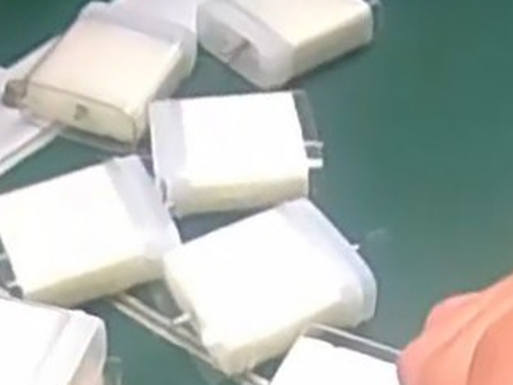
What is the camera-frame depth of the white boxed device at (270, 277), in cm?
33.9
